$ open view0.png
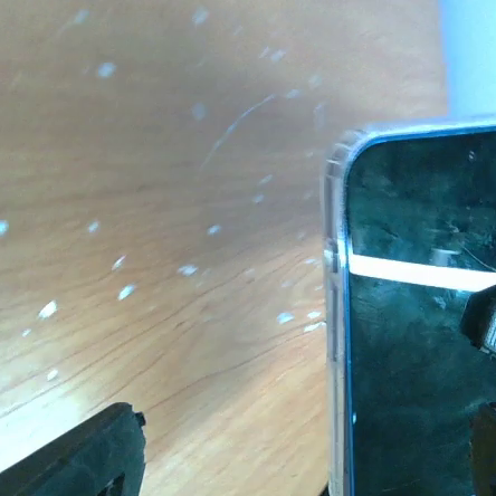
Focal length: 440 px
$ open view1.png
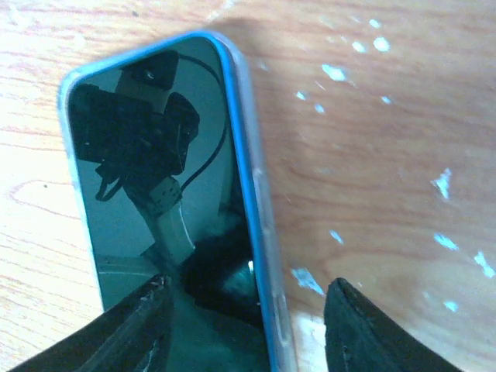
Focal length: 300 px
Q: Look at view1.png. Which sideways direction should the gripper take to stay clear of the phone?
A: right
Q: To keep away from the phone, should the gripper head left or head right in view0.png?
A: left
